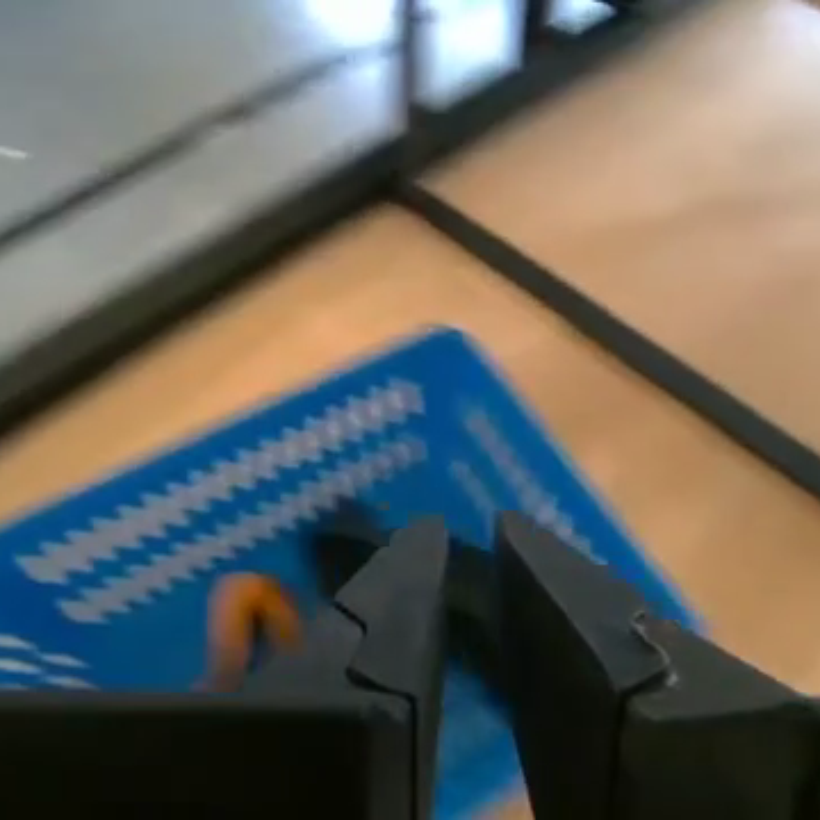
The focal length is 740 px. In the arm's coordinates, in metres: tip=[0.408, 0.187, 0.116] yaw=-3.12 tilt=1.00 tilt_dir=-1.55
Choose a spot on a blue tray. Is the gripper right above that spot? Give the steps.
Blue tray: at (413, 436)
Where the gripper would land: (436, 745)
Error right in the image ≈ -0.005 m
Error up in the image ≈ 0.088 m
Image right, in the arm's axes = (cos(yaw), sin(yaw)) = (cos(-3.12), sin(-3.12)) = (-1.000, -0.022)
Image up, in the arm's axes = (-sin(yaw), cos(yaw)) = (0.022, -1.000)
Move = error right × image right + error up × image up = -0.005 × (-1.000, -0.022) + 0.088 × (0.022, -1.000) = (0.007, -0.088) m
New position = tip + move = (0.408, 0.187) + (0.007, -0.088) = (0.415, 0.099) m
Length of the move = √(0.007² + (-0.088)²) = 0.088 m
Lined up (within 0.02 m)? 0.088 ≥ 0.02, so no
